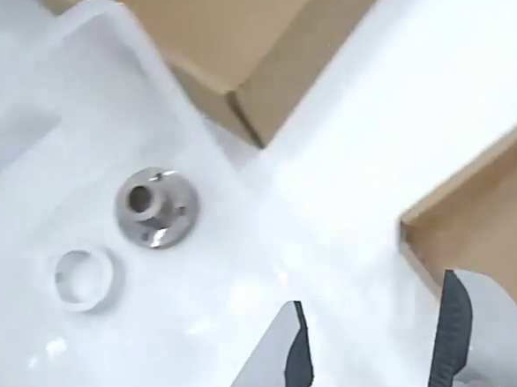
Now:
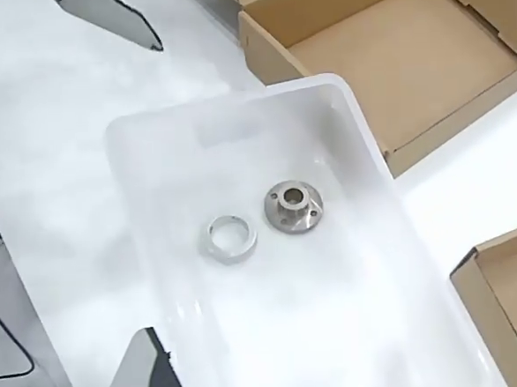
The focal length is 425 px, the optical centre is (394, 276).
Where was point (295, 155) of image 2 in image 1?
[137, 129]
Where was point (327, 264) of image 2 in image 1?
[221, 277]
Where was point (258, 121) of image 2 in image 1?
[43, 108]
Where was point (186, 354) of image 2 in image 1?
out of view
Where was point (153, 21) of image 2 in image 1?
out of view
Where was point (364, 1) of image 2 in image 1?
out of view
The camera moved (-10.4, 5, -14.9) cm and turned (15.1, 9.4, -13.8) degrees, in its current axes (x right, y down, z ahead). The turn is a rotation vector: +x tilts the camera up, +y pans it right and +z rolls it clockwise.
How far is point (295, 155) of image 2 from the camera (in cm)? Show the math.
Same point in image 1: (137, 129)
Lens distortion: too large to triangulate
Depth by eye ~ 43.1 cm
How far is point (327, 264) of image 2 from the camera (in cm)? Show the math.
Same point in image 1: (221, 277)
Lens distortion: small
Corrected for the turn = (221, 277) rotated by (-15.1, -9.4, 13.8) degrees = (119, 340)
Parallax in x = 119 - 327 = -208 px
Pixels from centre = 119 - 394 = -275 px
Depth = (focal length * move right - pixels from centre * move ahead) / parallax = (425 * (-10.4) - (-275) * (-14.9)) / (-208) = (-4420 - 4097.5) / (-208) = -8517.5 / (-208) = 40.9 cm
